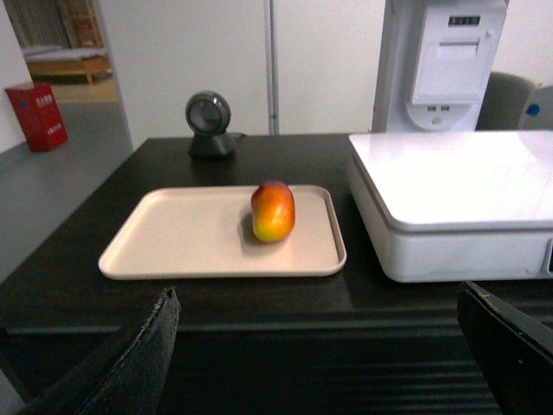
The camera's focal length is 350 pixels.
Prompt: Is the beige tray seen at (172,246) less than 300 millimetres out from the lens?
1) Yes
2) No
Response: 2

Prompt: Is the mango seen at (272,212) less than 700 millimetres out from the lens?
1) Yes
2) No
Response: 1

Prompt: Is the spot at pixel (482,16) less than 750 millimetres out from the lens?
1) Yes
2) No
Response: 1

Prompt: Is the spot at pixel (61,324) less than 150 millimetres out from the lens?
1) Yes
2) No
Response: 2

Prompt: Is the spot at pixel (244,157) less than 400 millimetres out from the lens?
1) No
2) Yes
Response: 1

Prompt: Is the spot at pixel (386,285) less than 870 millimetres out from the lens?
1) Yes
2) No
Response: 1

